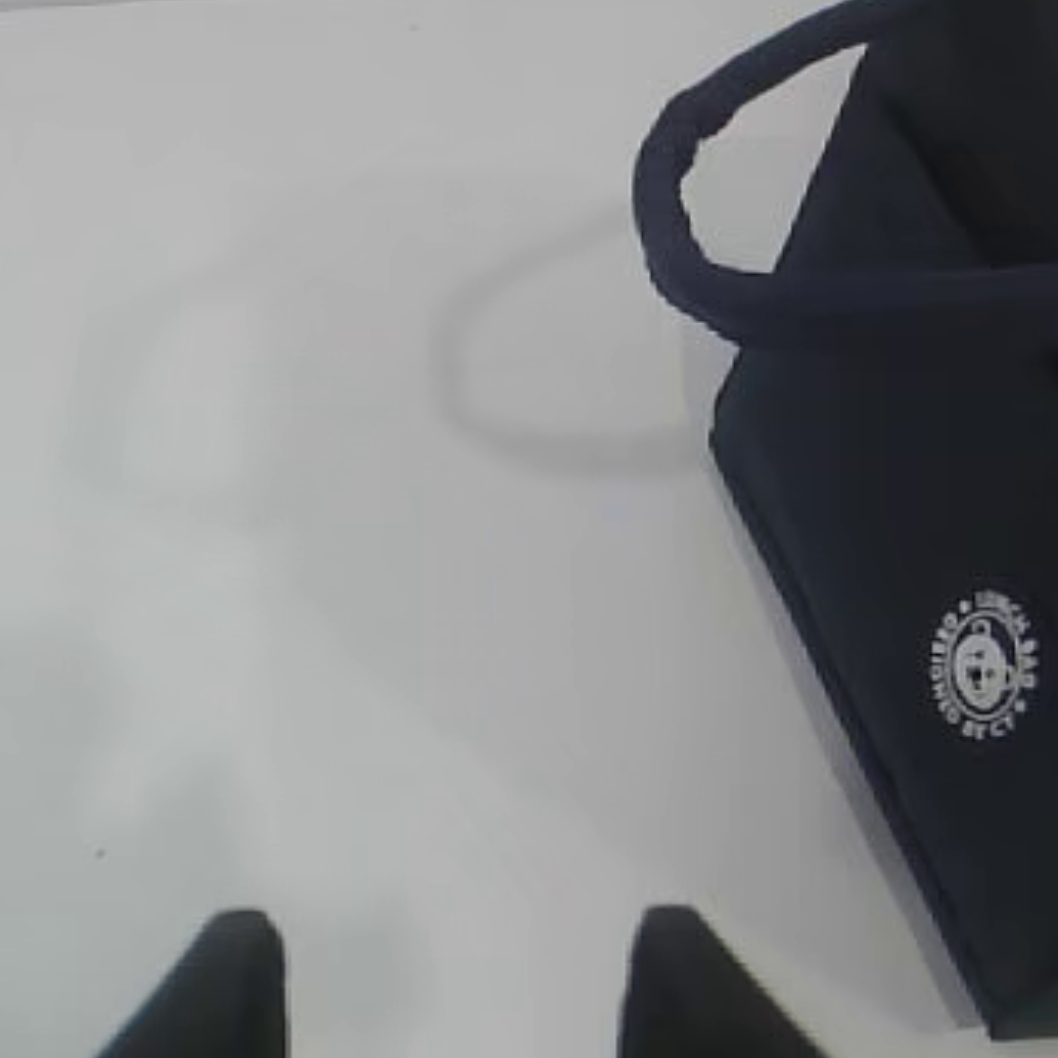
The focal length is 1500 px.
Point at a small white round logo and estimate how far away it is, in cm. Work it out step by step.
Location: (982, 645)
Edges: (984, 590), (984, 737)
Apparent span = 737 − 590 = 147 px
True span ≈ 3.4 cm
Depth = focal length × true span / apparent span = 1500 × 3.4 / 147 = 34.7 cm
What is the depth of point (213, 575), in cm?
44.9
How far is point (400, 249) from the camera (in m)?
0.544
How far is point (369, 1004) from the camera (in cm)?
36.7
